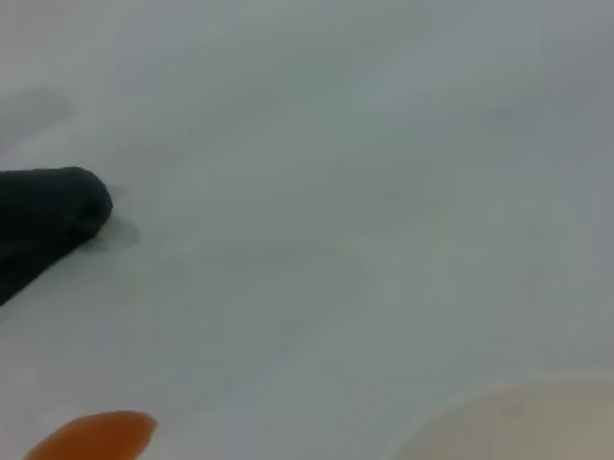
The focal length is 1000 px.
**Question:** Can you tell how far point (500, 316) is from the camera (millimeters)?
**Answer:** 316 millimeters

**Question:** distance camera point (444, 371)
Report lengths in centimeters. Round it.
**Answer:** 30 centimeters

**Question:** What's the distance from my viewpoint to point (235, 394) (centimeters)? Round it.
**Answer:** 31 centimeters

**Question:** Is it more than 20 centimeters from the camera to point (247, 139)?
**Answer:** Yes

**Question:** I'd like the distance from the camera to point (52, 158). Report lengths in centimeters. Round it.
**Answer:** 46 centimeters

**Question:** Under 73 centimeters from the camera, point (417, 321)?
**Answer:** Yes

